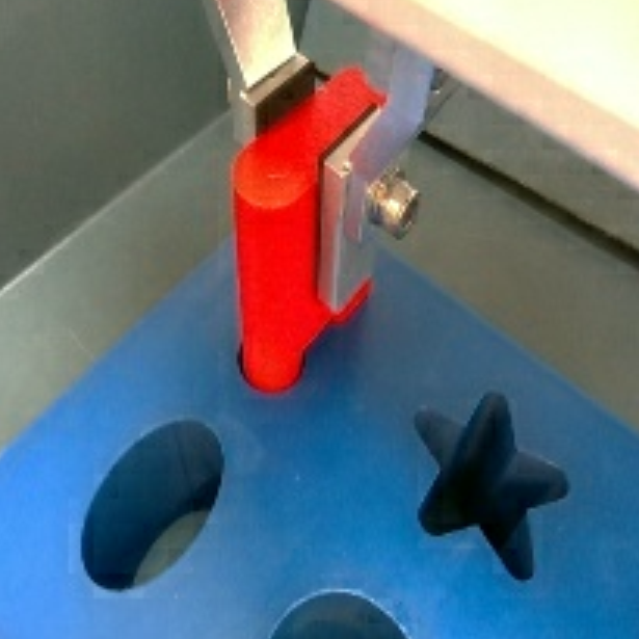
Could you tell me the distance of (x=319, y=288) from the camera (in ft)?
0.449

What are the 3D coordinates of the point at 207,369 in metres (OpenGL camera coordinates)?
(-0.037, -0.013, -0.159)

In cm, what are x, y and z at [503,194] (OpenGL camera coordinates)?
(10.6, 5.4, -29.2)

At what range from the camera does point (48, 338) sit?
223mm

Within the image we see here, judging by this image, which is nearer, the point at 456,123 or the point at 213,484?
the point at 213,484

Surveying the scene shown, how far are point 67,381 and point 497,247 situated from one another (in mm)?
222

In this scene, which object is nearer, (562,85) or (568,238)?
(562,85)

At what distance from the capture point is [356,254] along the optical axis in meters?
0.134

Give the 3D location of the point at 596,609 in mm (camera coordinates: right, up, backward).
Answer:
(72, -57, -128)

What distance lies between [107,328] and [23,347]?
0.129ft

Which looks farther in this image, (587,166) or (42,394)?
(587,166)

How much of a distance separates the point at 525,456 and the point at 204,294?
0.114 metres

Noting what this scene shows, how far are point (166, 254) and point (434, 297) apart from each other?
0.145 m

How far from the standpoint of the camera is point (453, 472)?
0.176 metres

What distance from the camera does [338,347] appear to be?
16.7cm

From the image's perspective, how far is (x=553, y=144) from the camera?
0.908 ft

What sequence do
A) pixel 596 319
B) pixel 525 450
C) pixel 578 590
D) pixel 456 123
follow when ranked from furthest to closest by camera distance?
pixel 456 123
pixel 596 319
pixel 525 450
pixel 578 590

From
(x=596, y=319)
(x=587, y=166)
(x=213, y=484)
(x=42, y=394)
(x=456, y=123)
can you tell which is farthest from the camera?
(x=456, y=123)

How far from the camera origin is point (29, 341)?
222 mm

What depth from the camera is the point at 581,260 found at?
0.267 m

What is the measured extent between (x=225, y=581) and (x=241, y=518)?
0.045 feet

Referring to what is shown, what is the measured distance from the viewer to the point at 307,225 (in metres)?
0.123

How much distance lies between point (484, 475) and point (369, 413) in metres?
0.048
